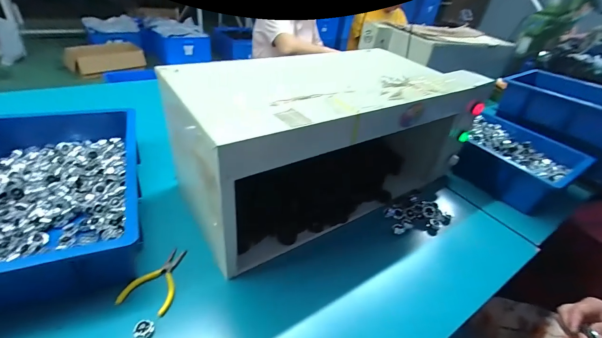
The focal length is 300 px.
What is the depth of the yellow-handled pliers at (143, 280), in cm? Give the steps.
Edge pixels: (177, 248), (157, 315)
Physical size across the line of sight: about 11.9 cm
Apparent size = sqrt((177 - 157)^2 + (315 - 248)^2) = 70 px
Distance from the camera = focal length * physical size / apparent size = 300 * 11.9 / 70 = 51.0 cm
